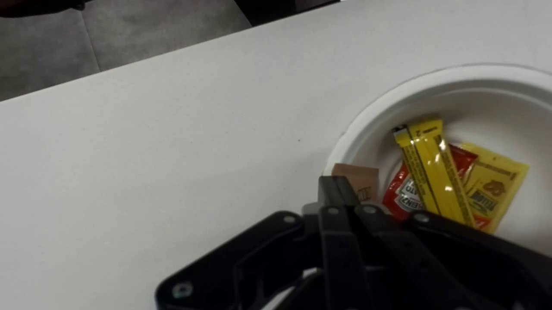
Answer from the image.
For the spot at (x=277, y=218) versus the red packet located at (x=405, y=191), the deeper object is the red packet located at (x=405, y=191).
Depth-wise, the spot at (x=28, y=134) exceeds the spot at (x=498, y=154) by 6.3cm.
The depth at the spot at (x=62, y=265) is 26.2cm.
The photo places the spot at (x=275, y=179) at a depth of 23.1cm.
The depth at the spot at (x=227, y=75) is 22.5cm.
From the viewpoint of this photo, the spot at (x=312, y=280) is 9.2cm away.
